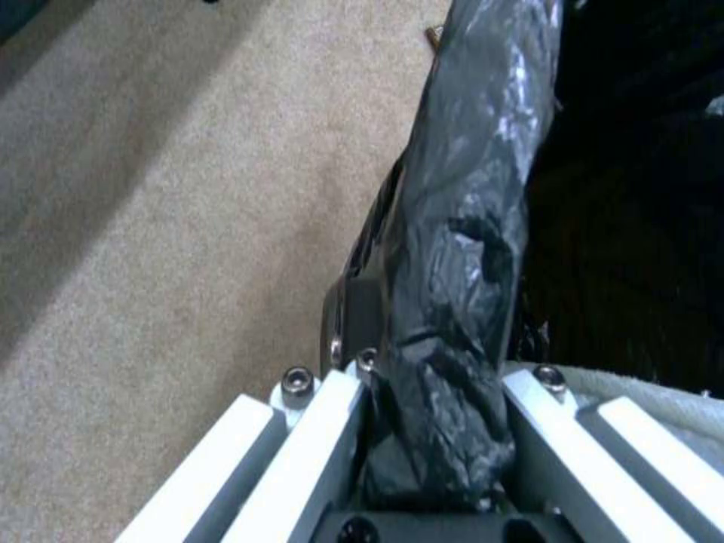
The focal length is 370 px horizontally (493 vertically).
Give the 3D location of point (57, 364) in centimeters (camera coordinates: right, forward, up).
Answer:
(-31.3, 37.5, -7.5)

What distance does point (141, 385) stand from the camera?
39.7 cm

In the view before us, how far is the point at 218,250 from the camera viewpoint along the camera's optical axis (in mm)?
461

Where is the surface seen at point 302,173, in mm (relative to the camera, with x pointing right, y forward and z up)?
(-87, 529, 102)

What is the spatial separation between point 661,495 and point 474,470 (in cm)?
3.3

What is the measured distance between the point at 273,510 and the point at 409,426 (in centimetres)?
2.8

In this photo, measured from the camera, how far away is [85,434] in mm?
369

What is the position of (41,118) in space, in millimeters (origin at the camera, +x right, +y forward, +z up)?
(-371, 423, 128)

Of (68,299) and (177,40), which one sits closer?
(68,299)

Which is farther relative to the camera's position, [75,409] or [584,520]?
[75,409]

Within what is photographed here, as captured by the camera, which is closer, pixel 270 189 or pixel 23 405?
pixel 23 405

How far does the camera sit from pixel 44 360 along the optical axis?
14.62 inches

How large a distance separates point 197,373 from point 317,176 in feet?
0.832

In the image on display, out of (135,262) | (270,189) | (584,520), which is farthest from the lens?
(270,189)

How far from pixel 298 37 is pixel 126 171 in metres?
0.295

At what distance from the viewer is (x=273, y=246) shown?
0.487 meters

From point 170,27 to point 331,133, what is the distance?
0.799 ft

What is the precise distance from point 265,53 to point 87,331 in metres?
0.365

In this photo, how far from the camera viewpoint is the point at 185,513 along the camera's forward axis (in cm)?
6.1

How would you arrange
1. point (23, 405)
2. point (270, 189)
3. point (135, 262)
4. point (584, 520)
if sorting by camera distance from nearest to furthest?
point (584, 520), point (23, 405), point (135, 262), point (270, 189)

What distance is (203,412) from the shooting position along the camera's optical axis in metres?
0.412

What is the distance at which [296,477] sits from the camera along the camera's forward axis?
0.220 feet

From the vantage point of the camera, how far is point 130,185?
0.441 meters
